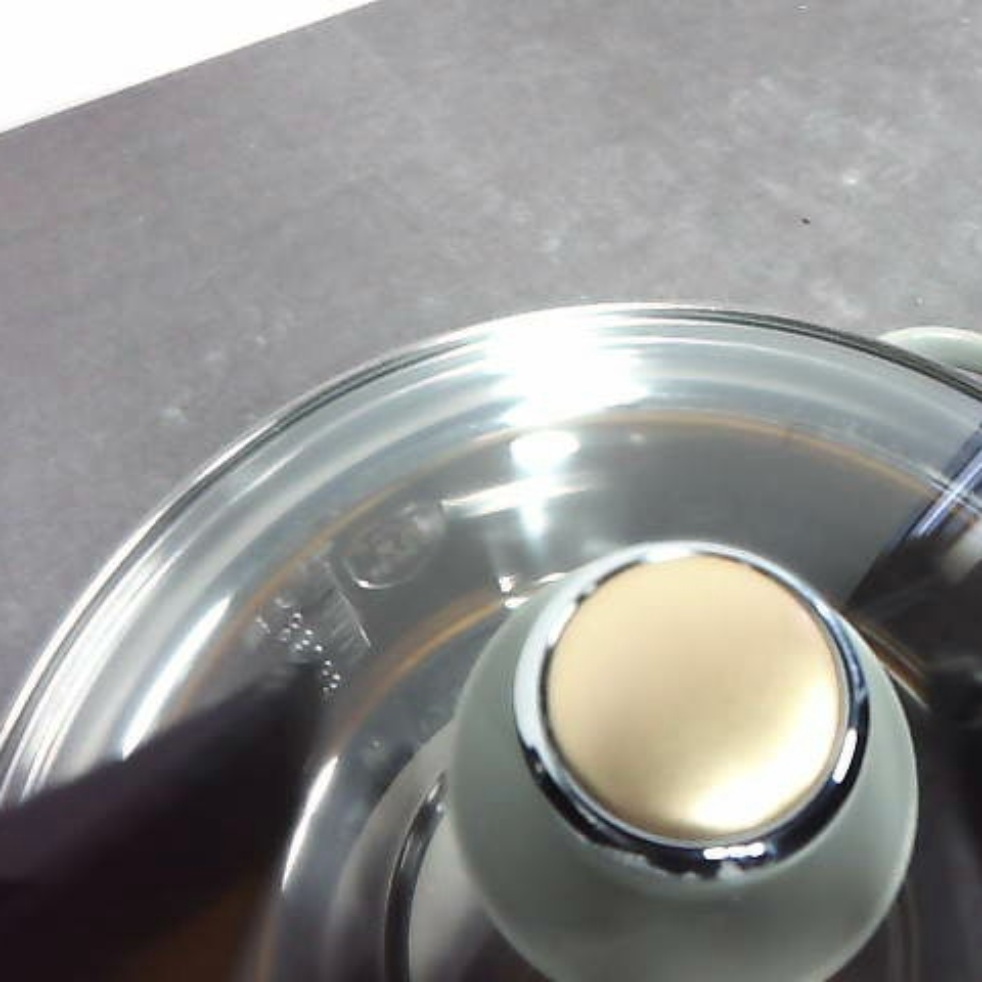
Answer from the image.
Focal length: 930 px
Operator: Distance of the knob at (692,717) from the lens?
Robot: 11.6 cm.
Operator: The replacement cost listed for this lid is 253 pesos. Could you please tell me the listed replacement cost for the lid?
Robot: The listed replacement cost is 253 pesos.
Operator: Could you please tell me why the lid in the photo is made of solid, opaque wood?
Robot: It isn't; it's clear glass
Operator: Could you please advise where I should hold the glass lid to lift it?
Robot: By the knob on top
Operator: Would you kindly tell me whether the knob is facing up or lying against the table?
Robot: The knob is facing up.
